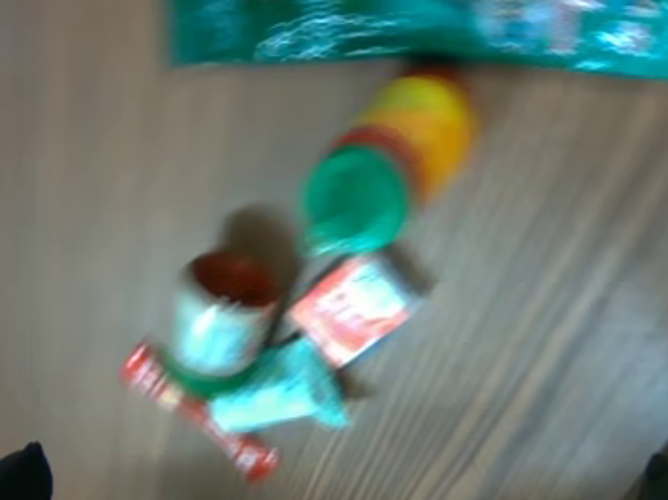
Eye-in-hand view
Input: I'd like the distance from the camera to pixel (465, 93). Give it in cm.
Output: 34.2
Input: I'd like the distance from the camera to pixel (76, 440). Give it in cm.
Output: 60.3
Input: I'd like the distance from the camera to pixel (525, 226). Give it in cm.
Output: 36.4
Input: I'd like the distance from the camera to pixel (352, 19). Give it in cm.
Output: 33.0
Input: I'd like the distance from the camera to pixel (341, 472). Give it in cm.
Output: 49.9
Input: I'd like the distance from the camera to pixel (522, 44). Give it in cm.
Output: 30.4
